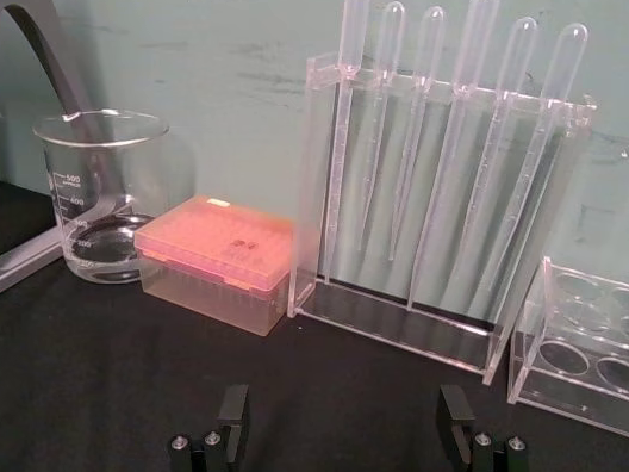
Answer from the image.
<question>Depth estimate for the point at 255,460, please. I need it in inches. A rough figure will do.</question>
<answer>10</answer>
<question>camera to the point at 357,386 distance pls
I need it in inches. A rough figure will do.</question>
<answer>12</answer>
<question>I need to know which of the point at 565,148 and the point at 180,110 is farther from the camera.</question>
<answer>point at 180,110</answer>
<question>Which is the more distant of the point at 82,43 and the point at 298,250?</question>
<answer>point at 82,43</answer>
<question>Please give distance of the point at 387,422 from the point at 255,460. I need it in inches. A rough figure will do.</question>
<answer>3</answer>
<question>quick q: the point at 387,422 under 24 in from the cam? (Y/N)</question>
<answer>Y</answer>
